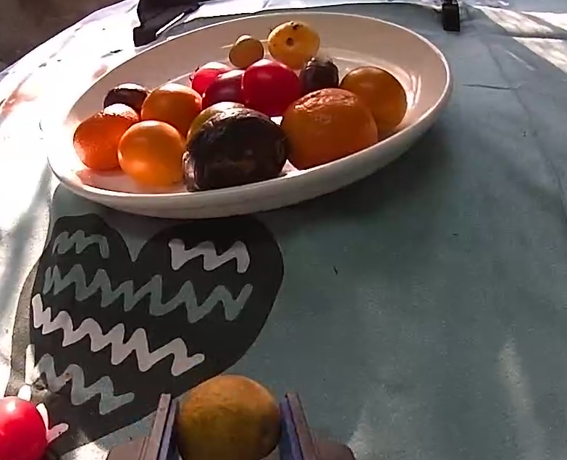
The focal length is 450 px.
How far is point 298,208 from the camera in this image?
213 mm

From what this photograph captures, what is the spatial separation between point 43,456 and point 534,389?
185mm

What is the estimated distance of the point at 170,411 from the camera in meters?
0.103

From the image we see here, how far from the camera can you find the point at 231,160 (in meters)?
0.180

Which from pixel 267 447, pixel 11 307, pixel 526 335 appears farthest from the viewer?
pixel 11 307

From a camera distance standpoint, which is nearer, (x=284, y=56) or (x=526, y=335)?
(x=526, y=335)

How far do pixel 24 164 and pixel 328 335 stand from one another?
0.931 ft

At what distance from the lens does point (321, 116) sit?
19.4cm

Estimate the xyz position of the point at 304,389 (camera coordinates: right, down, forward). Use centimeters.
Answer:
(0.8, 5.5, 14.9)

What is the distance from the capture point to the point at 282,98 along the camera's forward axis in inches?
8.51

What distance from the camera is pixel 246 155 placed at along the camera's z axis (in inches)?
7.15

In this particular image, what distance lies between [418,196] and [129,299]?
146 mm

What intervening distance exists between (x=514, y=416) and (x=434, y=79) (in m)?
0.192

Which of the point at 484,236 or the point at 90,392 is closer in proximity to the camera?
the point at 90,392

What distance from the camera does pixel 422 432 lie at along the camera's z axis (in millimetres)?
129

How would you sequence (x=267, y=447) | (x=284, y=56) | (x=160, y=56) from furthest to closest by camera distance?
(x=160, y=56) > (x=284, y=56) > (x=267, y=447)

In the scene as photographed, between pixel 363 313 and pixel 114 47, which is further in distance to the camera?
pixel 114 47

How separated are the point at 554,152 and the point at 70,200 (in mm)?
281

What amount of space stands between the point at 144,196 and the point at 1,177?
0.205m

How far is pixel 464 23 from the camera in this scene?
390mm

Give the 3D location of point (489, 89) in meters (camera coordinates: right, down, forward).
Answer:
(0.144, -0.102, 0.278)

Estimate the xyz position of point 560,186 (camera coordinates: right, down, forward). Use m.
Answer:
(0.139, -0.026, 0.193)

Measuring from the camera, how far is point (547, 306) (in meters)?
0.155
